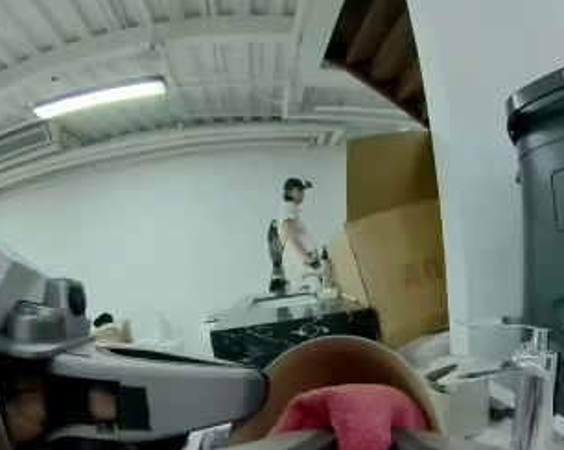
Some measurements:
Any idea how far pixel [290, 200] is from pixel [544, 174]?
(A) 1.66 m
(B) 2.43 m
(C) 3.55 m
(D) 5.19 m
Answer: B
Determine the distance from pixel [253, 235] to pixel [159, 342].
(A) 4.04 m
(B) 1.69 m
(C) 1.09 m
(D) 2.61 m
Answer: B
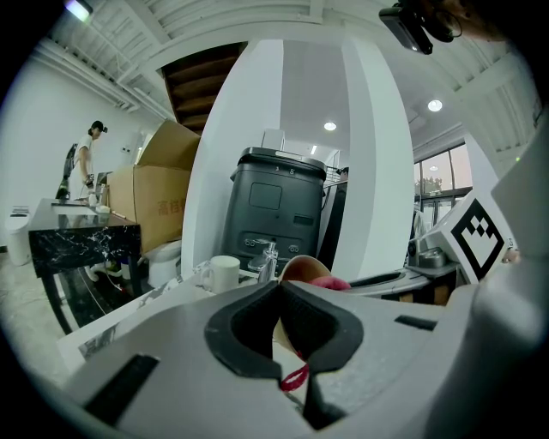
Any idea how far the tall dark grey machine at [277, 206] is from the white mug at [226, 273]?
(A) 2.14 m
(B) 0.73 m
(C) 1.25 m
(D) 0.42 m
Answer: D
Determine the distance from pixel [364, 261] to pixel [386, 198].
(A) 0.45 m
(B) 0.24 m
Answer: B
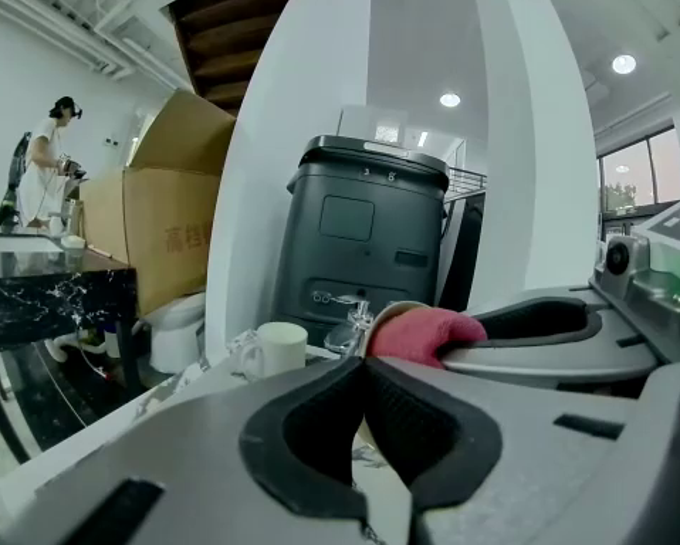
Any idea how far pixel [456, 102] is from pixel [439, 320]?
(A) 7.80 m
(B) 4.68 m
Answer: B
Determine the distance from the white mug at [280, 349] to the dark grey bin at [364, 233].
(A) 0.61 m
(B) 0.42 m
Answer: B
